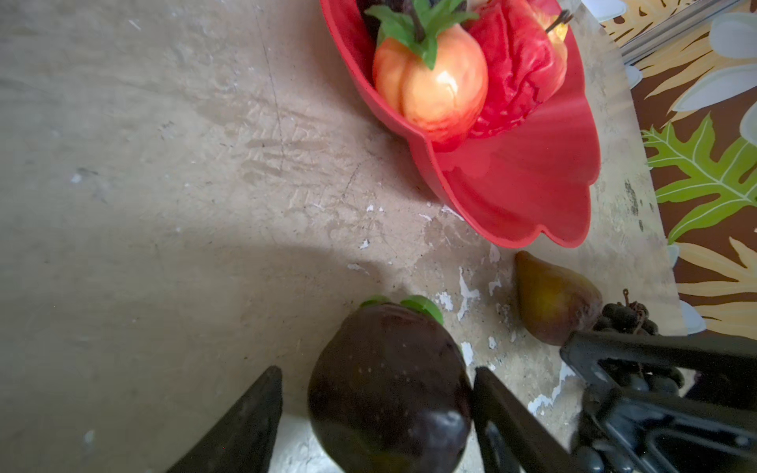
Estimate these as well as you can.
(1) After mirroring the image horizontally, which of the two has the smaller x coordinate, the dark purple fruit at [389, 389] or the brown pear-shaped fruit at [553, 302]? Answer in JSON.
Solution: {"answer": "the brown pear-shaped fruit"}
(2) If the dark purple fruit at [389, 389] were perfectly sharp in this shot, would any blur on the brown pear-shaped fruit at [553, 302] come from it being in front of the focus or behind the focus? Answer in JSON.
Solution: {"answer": "behind the focus"}
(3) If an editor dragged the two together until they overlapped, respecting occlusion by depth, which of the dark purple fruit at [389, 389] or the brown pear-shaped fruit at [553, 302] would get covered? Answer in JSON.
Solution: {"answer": "the brown pear-shaped fruit"}
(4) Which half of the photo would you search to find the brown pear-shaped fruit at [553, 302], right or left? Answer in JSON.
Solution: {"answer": "right"}
